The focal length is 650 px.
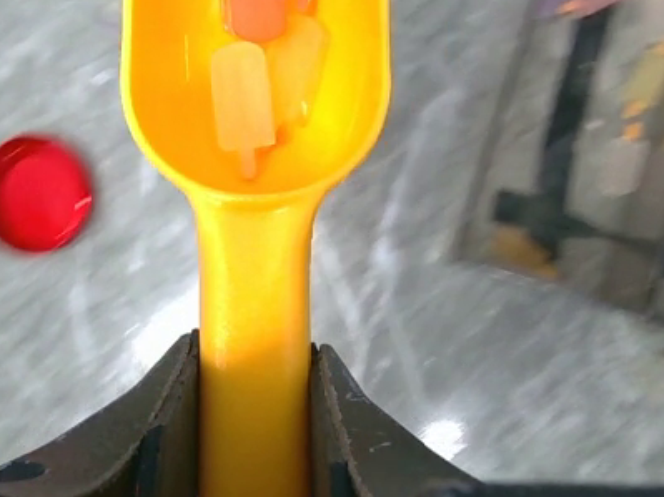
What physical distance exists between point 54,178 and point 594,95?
284mm

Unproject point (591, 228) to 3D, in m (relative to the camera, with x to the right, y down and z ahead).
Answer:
(0.128, -0.010, 0.331)

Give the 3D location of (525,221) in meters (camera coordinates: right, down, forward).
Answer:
(0.096, -0.013, 0.333)

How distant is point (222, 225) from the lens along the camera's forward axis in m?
0.130

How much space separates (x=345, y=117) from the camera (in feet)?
0.483

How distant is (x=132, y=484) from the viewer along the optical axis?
7.4cm

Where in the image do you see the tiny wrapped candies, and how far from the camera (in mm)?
[253, 50], 153 mm

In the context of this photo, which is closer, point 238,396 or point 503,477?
point 238,396

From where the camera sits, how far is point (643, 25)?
1.088 ft

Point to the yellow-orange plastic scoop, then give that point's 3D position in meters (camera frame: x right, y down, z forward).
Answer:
(253, 291), at (-0.016, 0.009, 0.128)

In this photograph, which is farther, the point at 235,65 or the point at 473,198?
the point at 473,198

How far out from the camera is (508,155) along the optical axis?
335 mm

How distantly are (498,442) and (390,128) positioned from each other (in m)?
0.170

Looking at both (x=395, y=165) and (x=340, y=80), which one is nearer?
(x=340, y=80)

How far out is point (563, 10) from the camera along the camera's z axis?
0.334 metres

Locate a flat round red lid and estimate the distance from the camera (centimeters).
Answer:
(35, 191), 34.8 centimeters

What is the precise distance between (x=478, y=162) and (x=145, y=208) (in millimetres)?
176

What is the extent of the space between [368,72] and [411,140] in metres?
0.197

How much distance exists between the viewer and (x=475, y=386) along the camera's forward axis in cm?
33.4

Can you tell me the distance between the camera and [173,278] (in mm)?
346
